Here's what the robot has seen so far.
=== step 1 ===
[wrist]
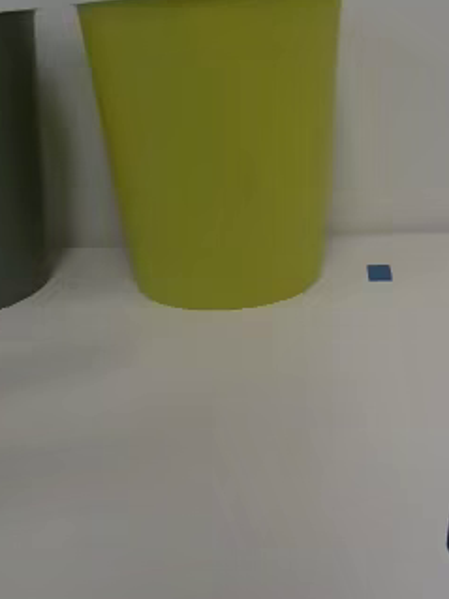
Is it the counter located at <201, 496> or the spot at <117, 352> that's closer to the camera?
the counter located at <201, 496>

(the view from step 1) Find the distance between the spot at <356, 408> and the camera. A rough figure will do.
42 centimeters

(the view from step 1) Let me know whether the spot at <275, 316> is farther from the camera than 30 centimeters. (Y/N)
Y

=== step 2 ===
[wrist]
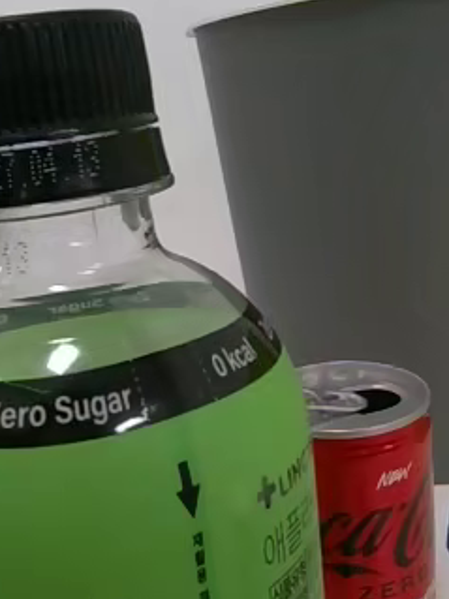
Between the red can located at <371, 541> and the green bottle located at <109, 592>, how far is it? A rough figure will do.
14 centimeters

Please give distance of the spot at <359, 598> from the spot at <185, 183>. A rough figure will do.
41 centimeters

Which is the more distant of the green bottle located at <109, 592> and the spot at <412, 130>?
the spot at <412, 130>

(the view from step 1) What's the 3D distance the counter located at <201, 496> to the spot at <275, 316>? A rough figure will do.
22 centimeters

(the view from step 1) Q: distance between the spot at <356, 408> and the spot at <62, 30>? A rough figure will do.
44 centimeters

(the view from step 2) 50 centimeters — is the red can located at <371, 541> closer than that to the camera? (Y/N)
Y

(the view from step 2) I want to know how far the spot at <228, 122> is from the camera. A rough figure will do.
36 centimeters

